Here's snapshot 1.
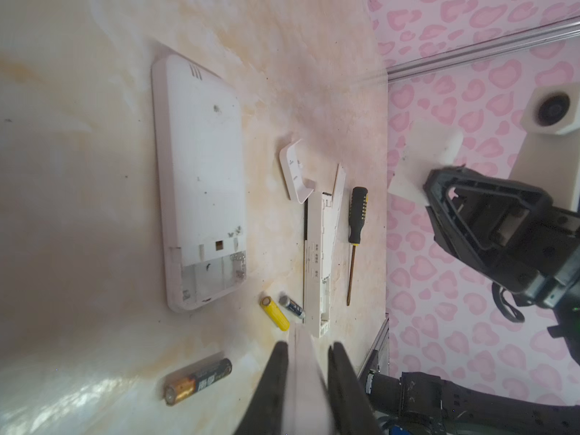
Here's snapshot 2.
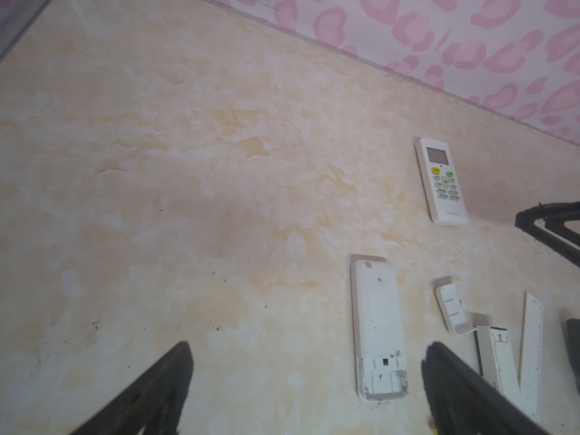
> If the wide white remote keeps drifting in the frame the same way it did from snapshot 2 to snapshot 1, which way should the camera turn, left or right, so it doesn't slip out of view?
Left.
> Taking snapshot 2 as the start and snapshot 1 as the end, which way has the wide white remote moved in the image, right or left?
Left.
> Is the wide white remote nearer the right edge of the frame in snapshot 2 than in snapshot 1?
Yes.
